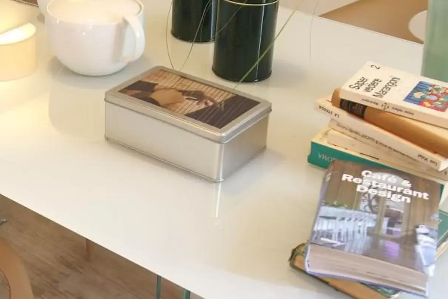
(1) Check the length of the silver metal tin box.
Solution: Approx. 0.7 ft
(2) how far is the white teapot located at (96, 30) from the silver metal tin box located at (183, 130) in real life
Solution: Approx. 1.0 ft
